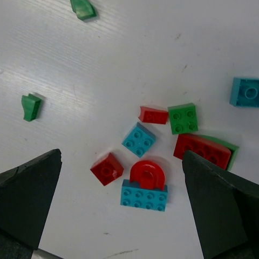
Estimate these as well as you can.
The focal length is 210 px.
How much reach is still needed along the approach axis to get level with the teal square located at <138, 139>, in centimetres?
roughly 7.9 centimetres
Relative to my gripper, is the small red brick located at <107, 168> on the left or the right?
left
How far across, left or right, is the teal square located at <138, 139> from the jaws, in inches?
right 0.7 inches
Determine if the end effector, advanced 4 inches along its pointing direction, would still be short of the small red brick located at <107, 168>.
nope
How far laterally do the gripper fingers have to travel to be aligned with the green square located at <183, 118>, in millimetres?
right 71 millimetres
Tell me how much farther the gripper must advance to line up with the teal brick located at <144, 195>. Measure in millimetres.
roughly 34 millimetres
